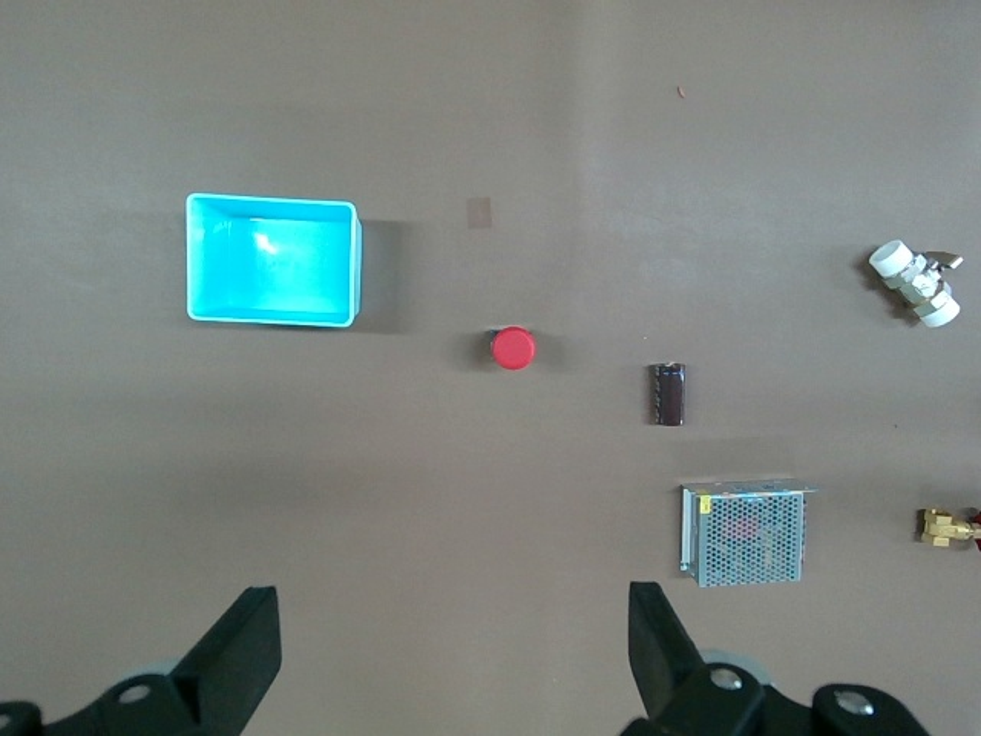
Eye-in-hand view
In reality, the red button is four centimetres wide.
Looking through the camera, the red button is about fifty-three centimetres away.
